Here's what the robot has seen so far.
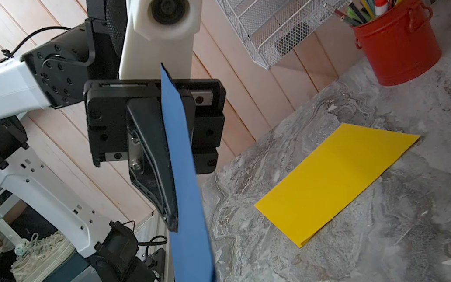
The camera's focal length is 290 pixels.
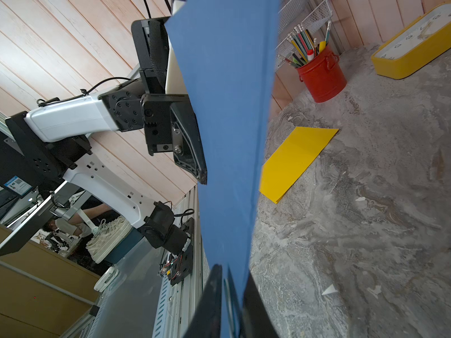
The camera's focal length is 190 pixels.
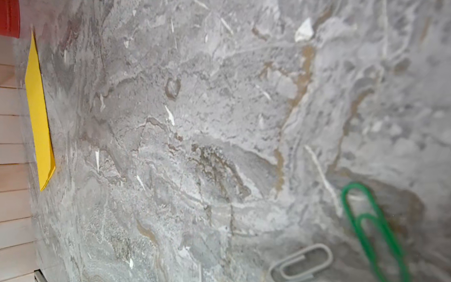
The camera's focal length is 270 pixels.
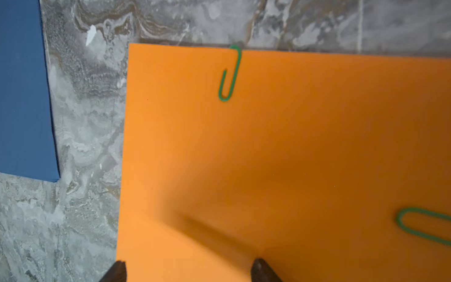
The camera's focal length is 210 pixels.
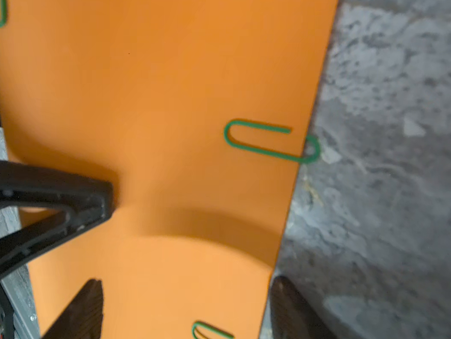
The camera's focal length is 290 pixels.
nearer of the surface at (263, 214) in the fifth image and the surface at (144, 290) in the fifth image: the surface at (263, 214) in the fifth image
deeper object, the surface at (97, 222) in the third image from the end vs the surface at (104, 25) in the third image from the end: the surface at (97, 222) in the third image from the end
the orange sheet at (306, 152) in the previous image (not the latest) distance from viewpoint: 8.7cm
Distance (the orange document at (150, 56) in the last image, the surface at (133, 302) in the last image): 10.4cm
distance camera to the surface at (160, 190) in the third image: 16.2cm
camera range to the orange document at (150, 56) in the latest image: 8.7cm
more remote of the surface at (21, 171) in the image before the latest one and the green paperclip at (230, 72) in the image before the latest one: the surface at (21, 171) in the image before the latest one
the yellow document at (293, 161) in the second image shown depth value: 45.7cm
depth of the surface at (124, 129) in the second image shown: 30.5cm
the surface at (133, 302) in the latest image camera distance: 13.5cm
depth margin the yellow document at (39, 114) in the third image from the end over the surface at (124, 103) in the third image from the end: 24.0cm
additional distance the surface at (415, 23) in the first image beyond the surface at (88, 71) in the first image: 26.9cm
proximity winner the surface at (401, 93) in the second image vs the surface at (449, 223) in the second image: the surface at (449, 223) in the second image
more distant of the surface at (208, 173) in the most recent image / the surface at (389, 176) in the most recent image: the surface at (208, 173) in the most recent image
